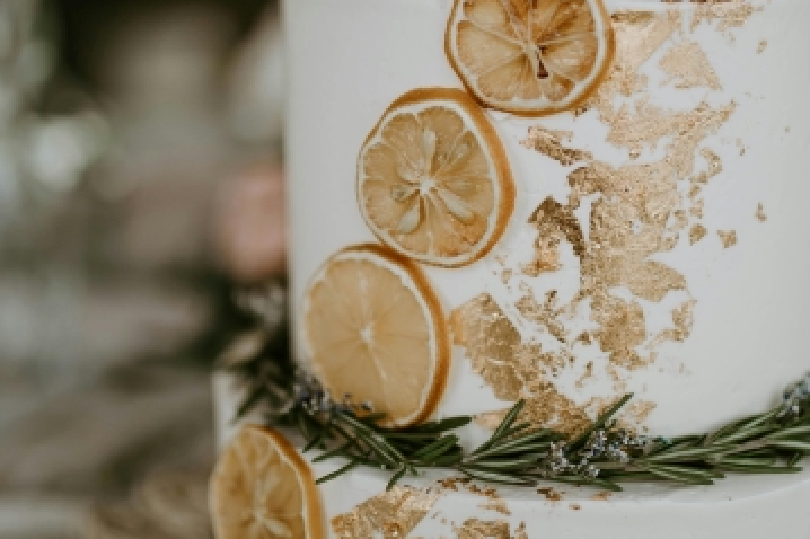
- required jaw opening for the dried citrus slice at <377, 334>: 5.2 centimetres
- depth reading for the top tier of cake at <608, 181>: 52.3 centimetres
